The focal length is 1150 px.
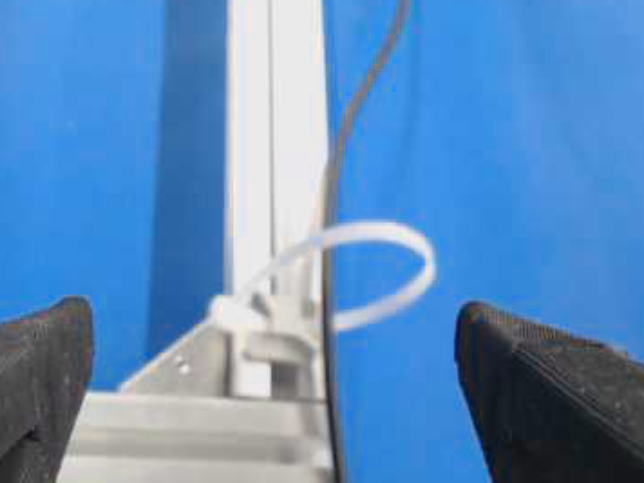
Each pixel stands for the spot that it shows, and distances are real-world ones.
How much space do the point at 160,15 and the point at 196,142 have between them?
0.203ft

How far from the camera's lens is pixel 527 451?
13.2 centimetres

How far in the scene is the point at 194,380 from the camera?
306 mm

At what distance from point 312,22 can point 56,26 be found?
3.66 inches

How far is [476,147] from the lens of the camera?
413mm

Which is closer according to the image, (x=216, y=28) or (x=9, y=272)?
(x=9, y=272)

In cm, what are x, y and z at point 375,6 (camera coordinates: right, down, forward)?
(2.0, -9.0, 44.7)

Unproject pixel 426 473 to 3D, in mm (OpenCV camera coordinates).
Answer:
(30, 67, 335)

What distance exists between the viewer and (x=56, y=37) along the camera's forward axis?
40.8cm

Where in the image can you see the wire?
(339,315)

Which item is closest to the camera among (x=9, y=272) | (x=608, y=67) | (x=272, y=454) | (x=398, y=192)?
(x=272, y=454)

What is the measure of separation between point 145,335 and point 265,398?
0.055 m

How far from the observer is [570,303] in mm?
381

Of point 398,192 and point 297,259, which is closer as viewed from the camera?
point 297,259

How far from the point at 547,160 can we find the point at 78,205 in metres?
0.166

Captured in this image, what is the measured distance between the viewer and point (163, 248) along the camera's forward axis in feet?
1.189

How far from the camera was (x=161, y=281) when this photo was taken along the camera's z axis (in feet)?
1.165

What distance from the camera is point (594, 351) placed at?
123mm
